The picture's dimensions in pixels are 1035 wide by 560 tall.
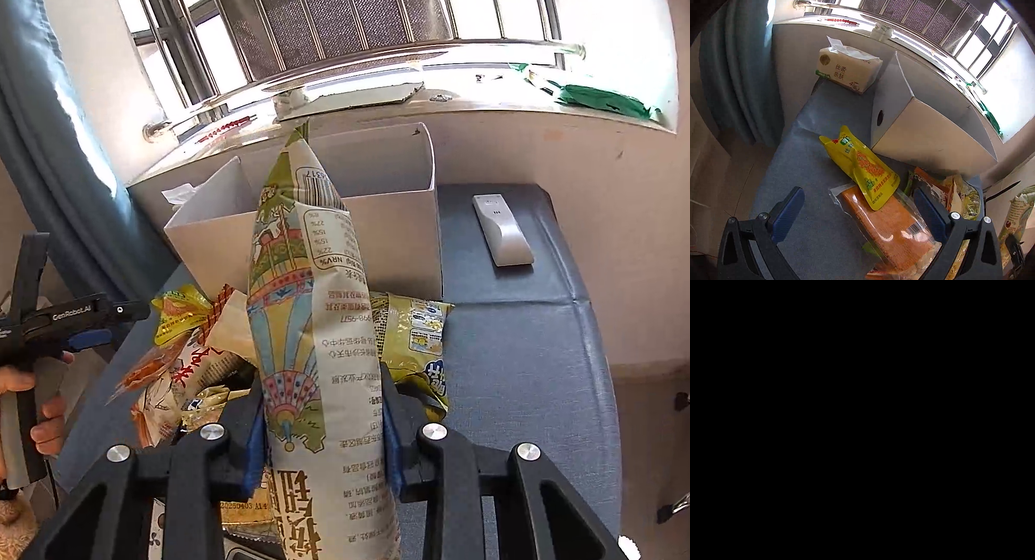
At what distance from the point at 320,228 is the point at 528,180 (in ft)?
1.535

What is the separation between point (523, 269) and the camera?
1.001ft

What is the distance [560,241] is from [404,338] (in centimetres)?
26.3

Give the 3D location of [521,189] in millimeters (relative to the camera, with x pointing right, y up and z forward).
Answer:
(274, 141, 428)

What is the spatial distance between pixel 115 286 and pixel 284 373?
81.5cm

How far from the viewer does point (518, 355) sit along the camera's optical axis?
236mm

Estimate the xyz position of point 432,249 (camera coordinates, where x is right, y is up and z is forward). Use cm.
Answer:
(8.2, 2.9, 29.0)

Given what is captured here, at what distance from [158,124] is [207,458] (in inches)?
38.90

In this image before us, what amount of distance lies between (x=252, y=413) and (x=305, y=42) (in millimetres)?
967

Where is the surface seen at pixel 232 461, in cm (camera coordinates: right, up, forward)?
(-2.8, -4.6, 6.8)

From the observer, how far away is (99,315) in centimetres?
19.5

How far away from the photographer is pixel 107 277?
655 mm

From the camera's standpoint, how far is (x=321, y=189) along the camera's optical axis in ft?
0.366

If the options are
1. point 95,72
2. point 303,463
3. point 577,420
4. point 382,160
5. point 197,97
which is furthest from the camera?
point 197,97

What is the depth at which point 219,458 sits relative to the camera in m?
0.068

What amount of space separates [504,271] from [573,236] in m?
0.296

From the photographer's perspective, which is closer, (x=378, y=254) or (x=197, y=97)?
(x=378, y=254)

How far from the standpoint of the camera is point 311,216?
0.352 ft

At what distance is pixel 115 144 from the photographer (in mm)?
627

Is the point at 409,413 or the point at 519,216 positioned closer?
the point at 409,413

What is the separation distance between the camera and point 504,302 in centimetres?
28.1

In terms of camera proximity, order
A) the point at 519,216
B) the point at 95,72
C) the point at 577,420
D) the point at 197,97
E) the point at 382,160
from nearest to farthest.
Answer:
the point at 577,420 < the point at 519,216 < the point at 382,160 < the point at 95,72 < the point at 197,97

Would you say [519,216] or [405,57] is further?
[405,57]
